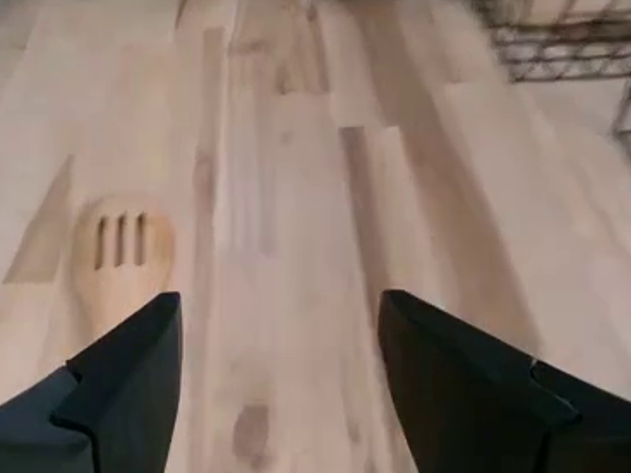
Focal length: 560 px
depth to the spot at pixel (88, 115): 405 millimetres
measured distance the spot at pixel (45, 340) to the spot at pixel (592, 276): 313 millimetres
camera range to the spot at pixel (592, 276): 344 millimetres
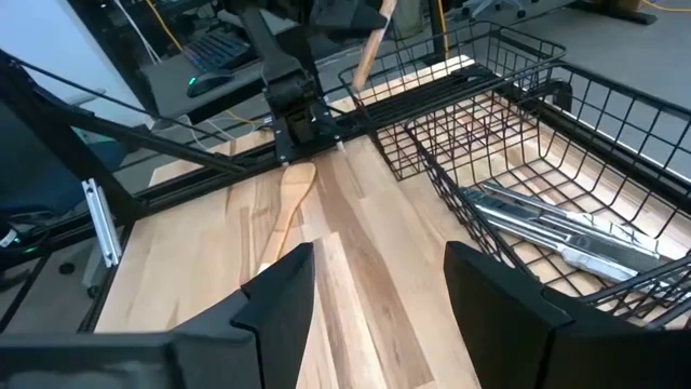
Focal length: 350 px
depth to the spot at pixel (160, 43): 3175 millimetres
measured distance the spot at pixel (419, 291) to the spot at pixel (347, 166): 280 millimetres
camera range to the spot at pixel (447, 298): 373 millimetres
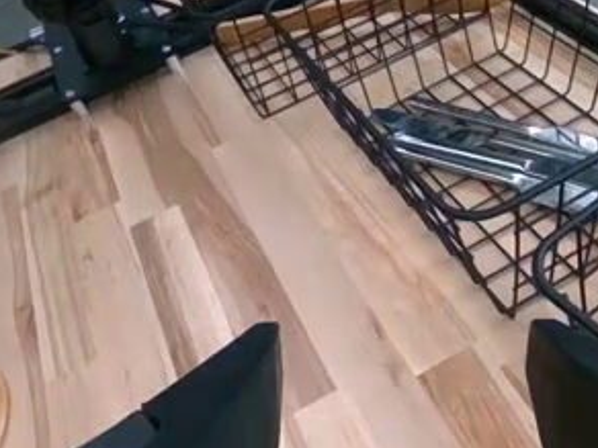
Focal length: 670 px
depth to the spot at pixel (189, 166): 590 millimetres
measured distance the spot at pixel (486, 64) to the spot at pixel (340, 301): 264 millimetres
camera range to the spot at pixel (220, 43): 689 millimetres
